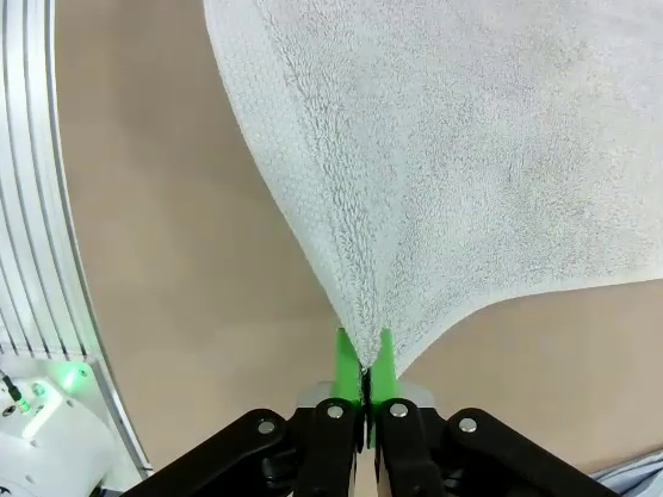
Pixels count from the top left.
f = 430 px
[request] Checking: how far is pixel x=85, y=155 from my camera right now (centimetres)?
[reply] About 21.9 cm.
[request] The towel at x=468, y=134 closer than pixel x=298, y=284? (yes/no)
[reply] Yes.
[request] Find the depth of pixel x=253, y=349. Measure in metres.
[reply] About 0.264 m.
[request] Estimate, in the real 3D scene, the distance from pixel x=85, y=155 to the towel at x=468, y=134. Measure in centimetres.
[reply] About 20.9 cm.
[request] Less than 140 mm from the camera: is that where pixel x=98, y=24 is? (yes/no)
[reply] No.
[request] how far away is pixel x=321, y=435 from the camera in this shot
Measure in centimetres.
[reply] About 9.5 cm.
